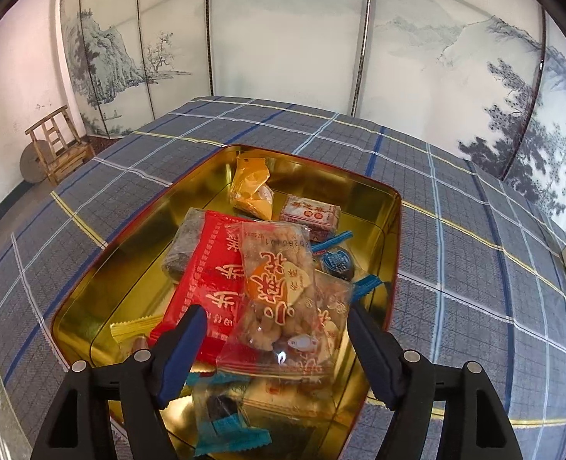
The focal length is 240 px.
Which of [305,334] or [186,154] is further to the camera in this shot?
[186,154]

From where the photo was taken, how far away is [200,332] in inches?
3.68

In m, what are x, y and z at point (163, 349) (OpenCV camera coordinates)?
(-0.043, 0.042, 0.069)

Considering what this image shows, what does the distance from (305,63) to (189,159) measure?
49.5 centimetres

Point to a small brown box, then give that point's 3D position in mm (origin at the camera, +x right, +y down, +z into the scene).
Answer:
[309,215], at (22, -12, 197)

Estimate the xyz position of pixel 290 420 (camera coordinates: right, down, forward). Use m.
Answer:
(0.005, 0.109, 0.104)

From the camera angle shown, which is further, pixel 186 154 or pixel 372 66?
pixel 372 66

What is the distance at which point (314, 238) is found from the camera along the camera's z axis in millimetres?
198

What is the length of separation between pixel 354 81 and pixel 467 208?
465 millimetres

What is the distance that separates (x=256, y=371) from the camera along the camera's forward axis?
102 mm

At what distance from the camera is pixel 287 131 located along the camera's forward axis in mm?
386

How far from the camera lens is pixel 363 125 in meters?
0.444

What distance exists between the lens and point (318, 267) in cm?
16.8

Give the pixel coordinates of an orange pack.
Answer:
(251, 184)

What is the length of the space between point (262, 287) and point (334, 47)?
665 millimetres

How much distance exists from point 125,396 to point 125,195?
27.3cm

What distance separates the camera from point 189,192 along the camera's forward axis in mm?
202

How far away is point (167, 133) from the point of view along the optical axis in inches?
15.22

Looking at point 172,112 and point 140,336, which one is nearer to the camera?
point 140,336

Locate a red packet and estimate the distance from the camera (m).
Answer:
[213,277], 0.138 m
